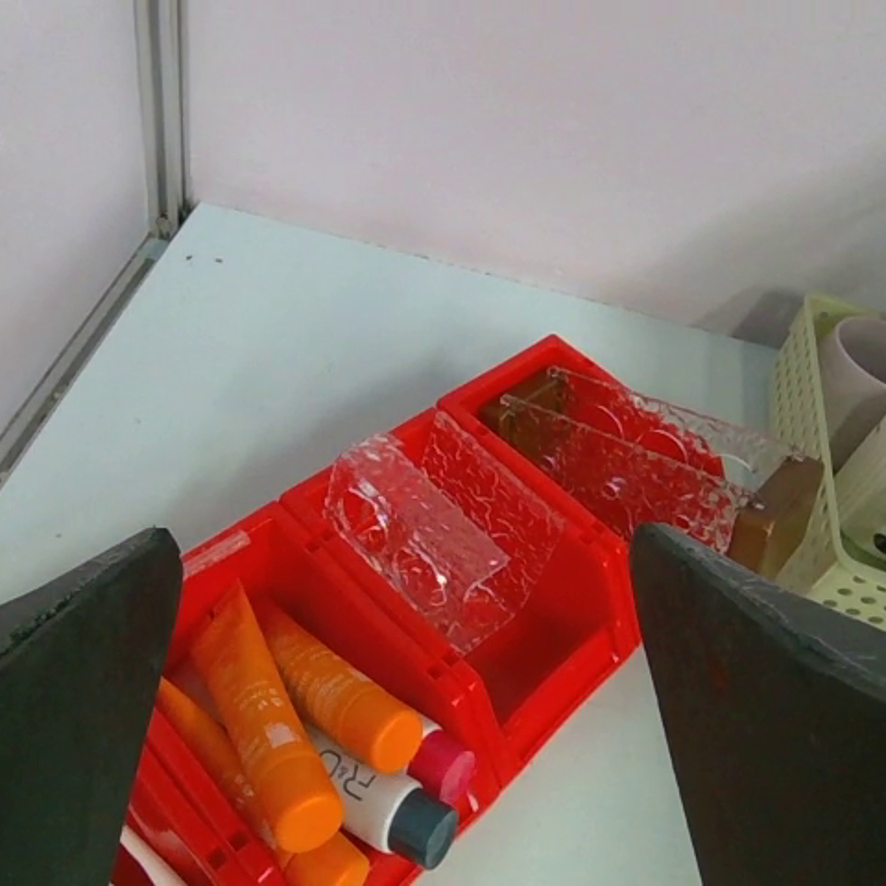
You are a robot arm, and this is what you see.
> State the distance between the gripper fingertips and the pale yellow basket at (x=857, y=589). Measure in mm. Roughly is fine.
Approximately 416 mm.
